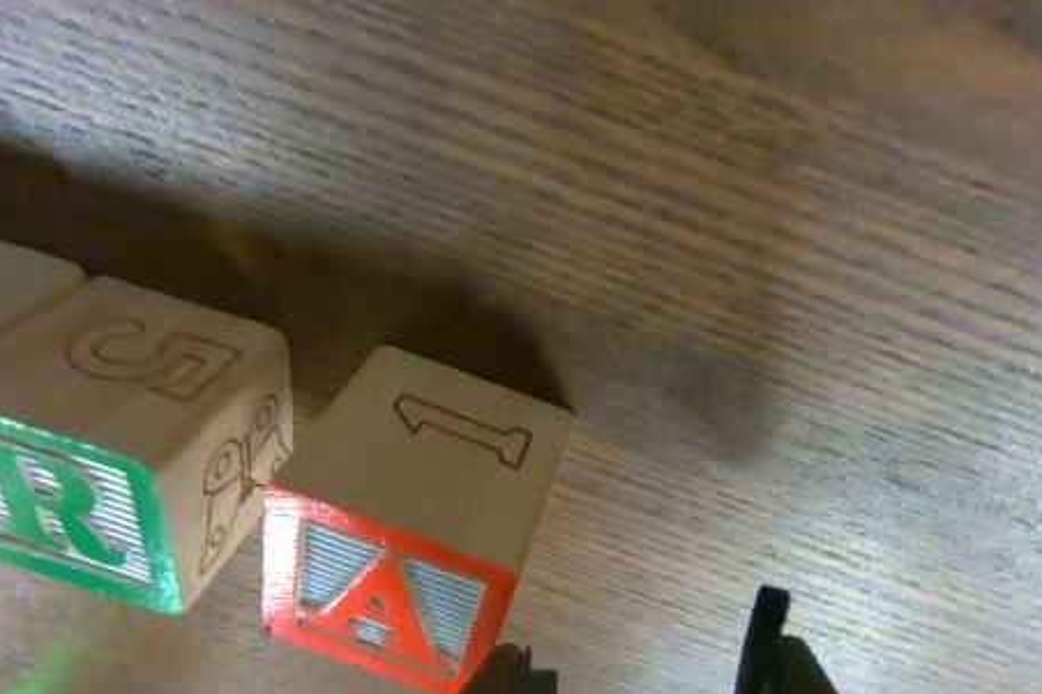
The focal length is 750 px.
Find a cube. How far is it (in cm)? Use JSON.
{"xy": [409, 494], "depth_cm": 8.6}
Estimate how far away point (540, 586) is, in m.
0.129
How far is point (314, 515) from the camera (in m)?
0.083
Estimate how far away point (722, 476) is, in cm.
10.8
